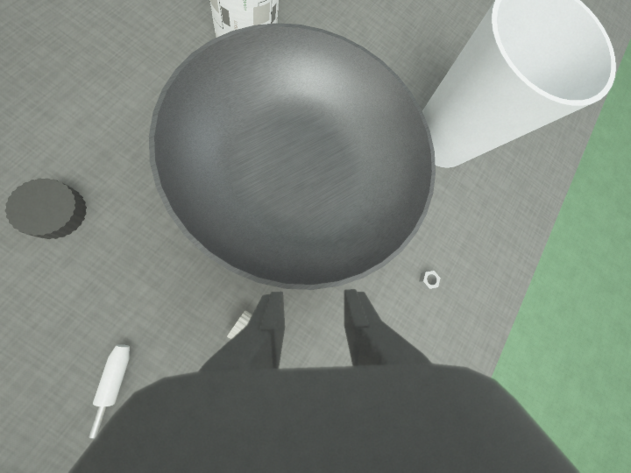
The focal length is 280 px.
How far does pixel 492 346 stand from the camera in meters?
0.224

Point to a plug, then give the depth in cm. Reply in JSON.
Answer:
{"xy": [109, 384], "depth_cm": 16.3}

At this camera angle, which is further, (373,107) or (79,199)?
(373,107)

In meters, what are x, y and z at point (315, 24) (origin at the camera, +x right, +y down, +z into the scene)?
(0.000, -0.189, 0.253)

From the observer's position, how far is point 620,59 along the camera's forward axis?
324mm

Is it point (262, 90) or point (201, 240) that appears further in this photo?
point (262, 90)

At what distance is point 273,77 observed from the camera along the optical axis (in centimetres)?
21.8

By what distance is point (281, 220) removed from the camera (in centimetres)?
20.8

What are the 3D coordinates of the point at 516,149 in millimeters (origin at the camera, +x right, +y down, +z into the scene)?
(191, -83, 269)

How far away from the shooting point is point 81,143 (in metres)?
0.196

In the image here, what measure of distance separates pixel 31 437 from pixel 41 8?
0.290m

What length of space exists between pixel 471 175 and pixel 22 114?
1.130 feet

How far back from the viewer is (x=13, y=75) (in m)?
0.196

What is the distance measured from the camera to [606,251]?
1.466 meters

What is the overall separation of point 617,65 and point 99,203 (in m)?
0.534

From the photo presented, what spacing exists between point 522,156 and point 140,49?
1.120 ft

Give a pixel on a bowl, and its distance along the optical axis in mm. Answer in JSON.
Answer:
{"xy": [292, 156], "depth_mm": 219}

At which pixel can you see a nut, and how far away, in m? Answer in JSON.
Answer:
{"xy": [434, 278], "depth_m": 0.222}

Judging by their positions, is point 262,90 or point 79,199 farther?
point 262,90

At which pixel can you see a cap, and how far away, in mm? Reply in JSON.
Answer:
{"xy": [46, 208], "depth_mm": 173}

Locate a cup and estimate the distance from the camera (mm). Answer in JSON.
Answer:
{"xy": [503, 96], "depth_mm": 159}

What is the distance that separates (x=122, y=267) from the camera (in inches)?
7.30
